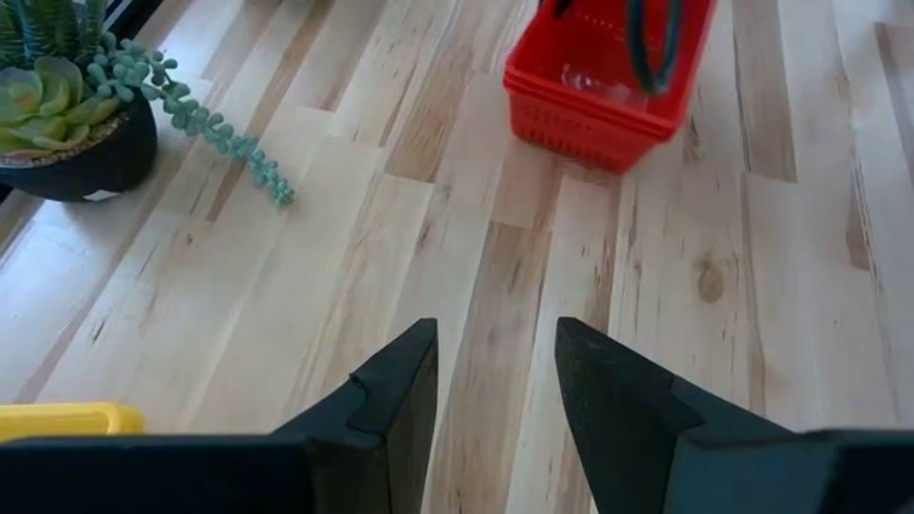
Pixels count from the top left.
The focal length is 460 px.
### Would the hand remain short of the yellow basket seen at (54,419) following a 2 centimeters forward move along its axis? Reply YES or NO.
YES

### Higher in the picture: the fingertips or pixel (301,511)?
the fingertips

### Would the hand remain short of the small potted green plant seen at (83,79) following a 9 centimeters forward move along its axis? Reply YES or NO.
YES

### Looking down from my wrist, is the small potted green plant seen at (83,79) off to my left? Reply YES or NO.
YES

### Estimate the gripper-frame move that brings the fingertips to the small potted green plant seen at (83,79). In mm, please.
229 millimeters left; 64 millimeters up; 188 millimeters forward

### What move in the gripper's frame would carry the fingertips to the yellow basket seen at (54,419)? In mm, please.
175 millimeters left; 69 millimeters down; 56 millimeters forward

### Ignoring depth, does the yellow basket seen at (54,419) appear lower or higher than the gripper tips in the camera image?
lower

